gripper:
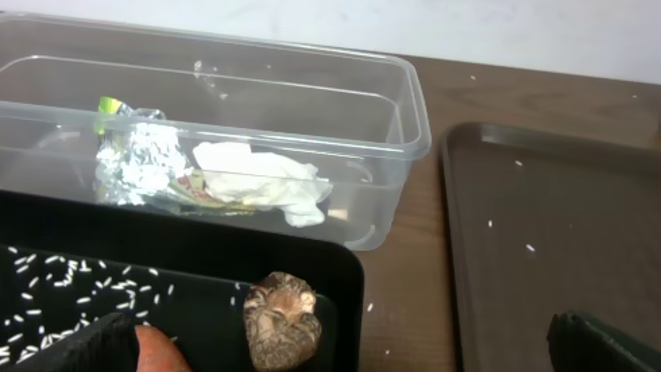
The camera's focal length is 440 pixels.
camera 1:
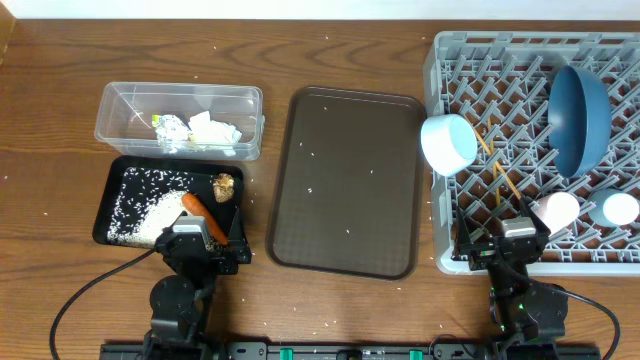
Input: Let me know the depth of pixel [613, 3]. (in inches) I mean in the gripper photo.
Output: 21.4 in.
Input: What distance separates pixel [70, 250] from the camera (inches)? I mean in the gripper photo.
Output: 11.4 in.
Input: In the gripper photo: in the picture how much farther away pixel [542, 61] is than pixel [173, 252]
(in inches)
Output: 12.4 in.
